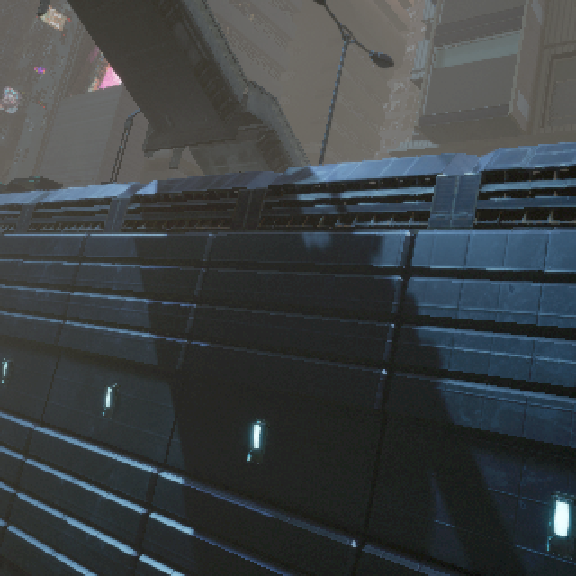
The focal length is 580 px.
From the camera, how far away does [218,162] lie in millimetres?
25721

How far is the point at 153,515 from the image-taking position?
46.8 ft

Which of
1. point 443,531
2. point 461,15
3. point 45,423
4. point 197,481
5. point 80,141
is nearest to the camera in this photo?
point 443,531

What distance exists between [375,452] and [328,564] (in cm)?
219

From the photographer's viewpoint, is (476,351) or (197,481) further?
(197,481)

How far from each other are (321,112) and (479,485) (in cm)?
5366

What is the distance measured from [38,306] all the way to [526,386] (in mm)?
16353

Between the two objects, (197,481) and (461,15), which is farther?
(461,15)

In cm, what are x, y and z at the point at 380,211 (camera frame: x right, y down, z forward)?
(211, -168, 1249)

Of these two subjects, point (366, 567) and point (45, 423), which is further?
point (45, 423)

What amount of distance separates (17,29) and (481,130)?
49.6 meters

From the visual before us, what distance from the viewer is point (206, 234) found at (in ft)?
51.2

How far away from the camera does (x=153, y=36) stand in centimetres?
2110

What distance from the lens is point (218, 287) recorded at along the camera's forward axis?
14.7m

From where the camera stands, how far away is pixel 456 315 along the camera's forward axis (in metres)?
10.2

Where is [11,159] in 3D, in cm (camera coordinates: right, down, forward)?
(-2630, -1264, 6234)

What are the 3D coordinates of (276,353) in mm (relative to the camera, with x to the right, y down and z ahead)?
(-156, 1458, 12994)

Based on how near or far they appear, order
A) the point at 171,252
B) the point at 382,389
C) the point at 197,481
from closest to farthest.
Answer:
1. the point at 382,389
2. the point at 197,481
3. the point at 171,252

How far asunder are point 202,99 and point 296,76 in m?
43.6

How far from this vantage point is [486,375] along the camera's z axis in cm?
949

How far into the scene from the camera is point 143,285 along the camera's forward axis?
1686cm

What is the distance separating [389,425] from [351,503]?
1650mm

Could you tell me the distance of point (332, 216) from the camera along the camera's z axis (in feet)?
45.1
